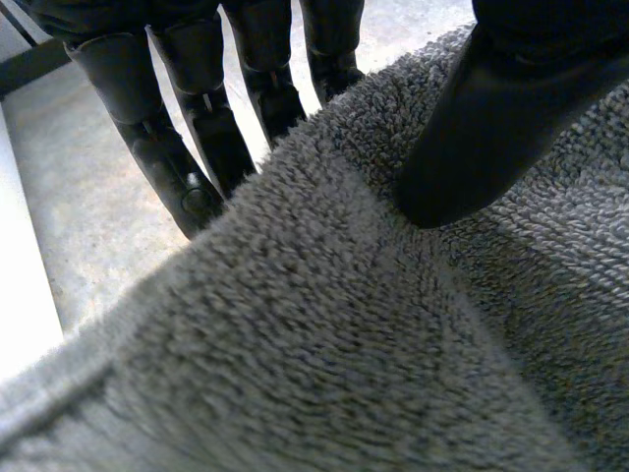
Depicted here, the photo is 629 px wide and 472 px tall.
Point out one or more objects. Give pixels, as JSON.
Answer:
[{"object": "towel", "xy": [343, 345]}]

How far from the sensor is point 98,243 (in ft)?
5.42
